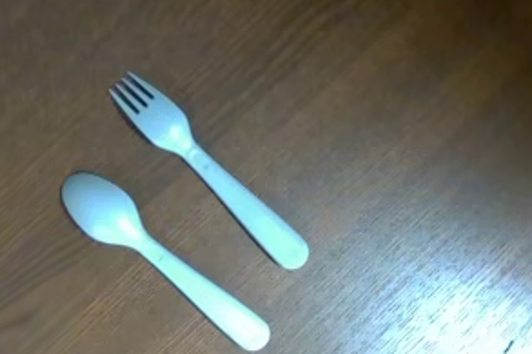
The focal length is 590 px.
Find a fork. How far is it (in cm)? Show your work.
Position in the image: (149, 108)
Endpoints: (121, 81), (302, 262)
Size in pixels = sqrt((302 - 121)^2 + (262 - 81)^2) = 256 px
Actual size ≈ 15.8 cm
Depth = focal length * actual size / size in pixels = 590 * 15.8 / 256 = 36.4 cm
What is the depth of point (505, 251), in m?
0.396
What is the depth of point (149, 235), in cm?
36.6
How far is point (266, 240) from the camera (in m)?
0.371
